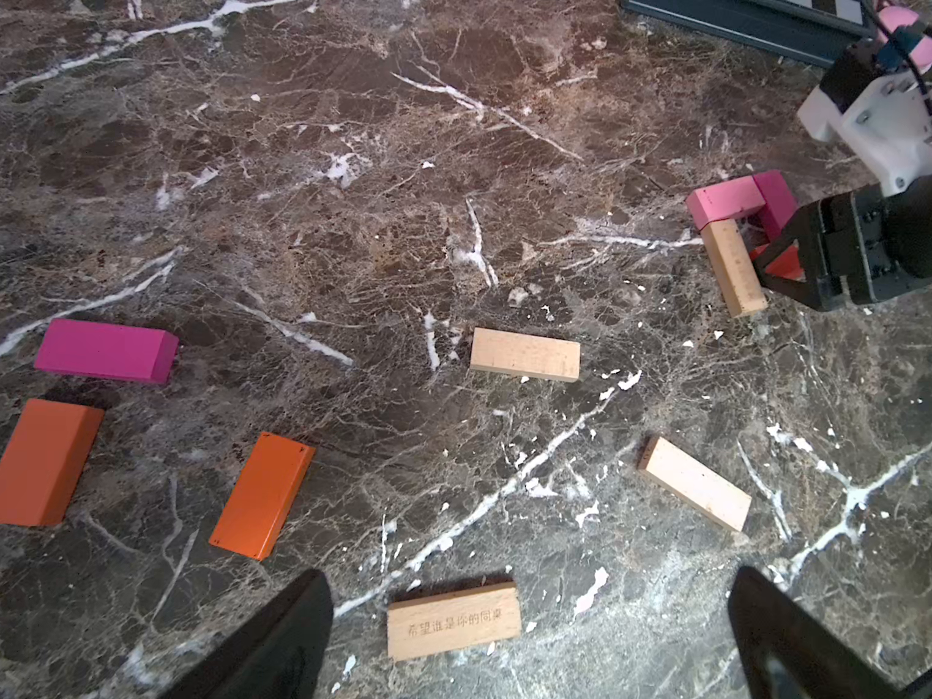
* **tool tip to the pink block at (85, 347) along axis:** 0.15 metres
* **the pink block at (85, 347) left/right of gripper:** left
